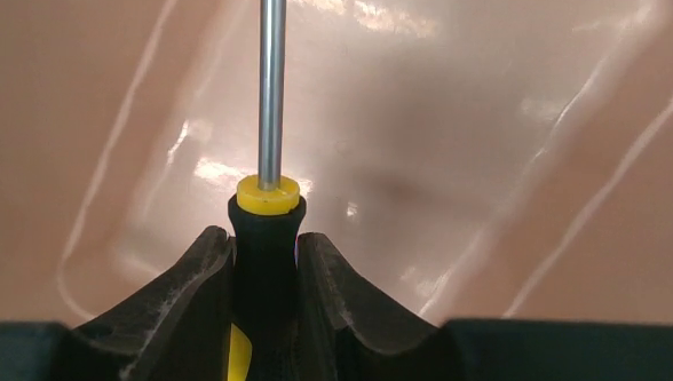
The 3D distance between the spot at (143,140) and the yellow-and-black handle seen at (266,253) comes to 6 inches.
Comparing the spot at (624,133) and the yellow-and-black handle seen at (266,253), the more distant object is the spot at (624,133).
Comparing the spot at (143,140) with the thin metal shaft seen at (271,47), the nearer to the camera is the thin metal shaft seen at (271,47).
Measured in 3D, the distance from the spot at (516,223) to the thin metal shaft seen at (271,47) is 6 inches.
The direct distance between the spot at (158,155) and the spot at (624,133) works out to 8 inches.
